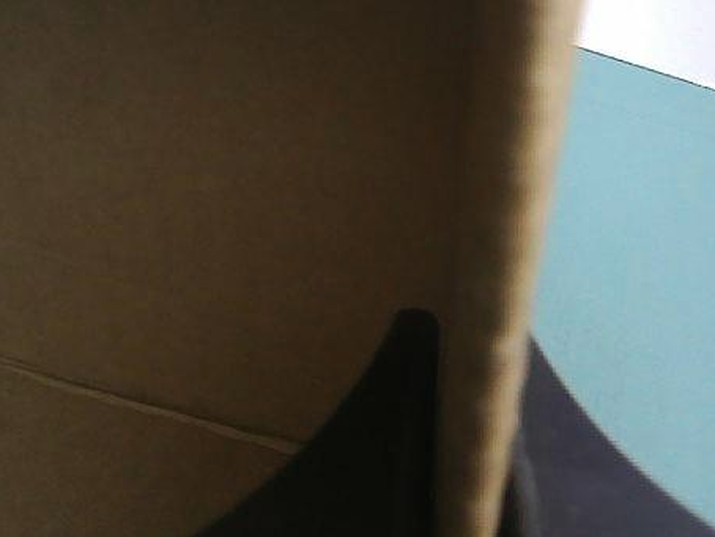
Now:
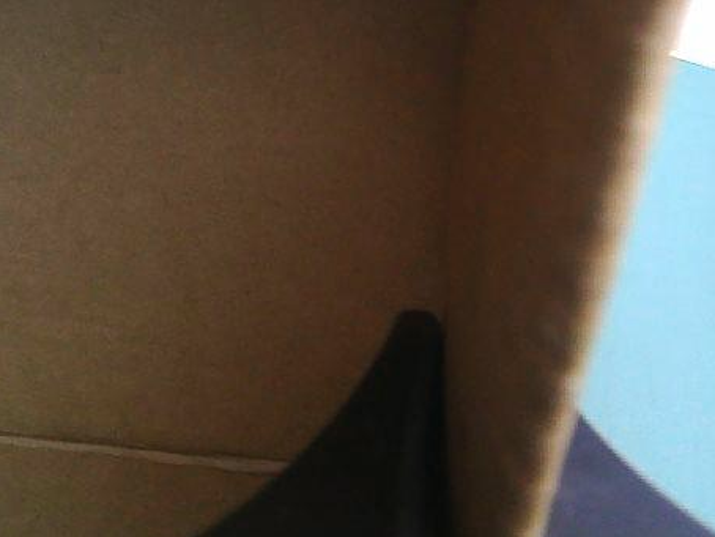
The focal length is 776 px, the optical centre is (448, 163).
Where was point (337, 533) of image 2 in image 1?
on the gripper
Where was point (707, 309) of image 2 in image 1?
out of view
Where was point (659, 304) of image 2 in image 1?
[672, 318]
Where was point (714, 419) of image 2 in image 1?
out of view
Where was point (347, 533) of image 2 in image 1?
on the gripper
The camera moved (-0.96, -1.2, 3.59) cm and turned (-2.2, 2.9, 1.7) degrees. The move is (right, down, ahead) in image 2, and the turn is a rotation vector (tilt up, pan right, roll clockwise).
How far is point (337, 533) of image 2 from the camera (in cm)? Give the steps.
Match in image 1: it moves with the camera, so can't triangulate
Estimated depth ~ 6.5 cm
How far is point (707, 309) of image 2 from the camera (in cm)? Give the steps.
Match in image 1: out of view, so can't triangulate
Estimated depth ~ 54.0 cm
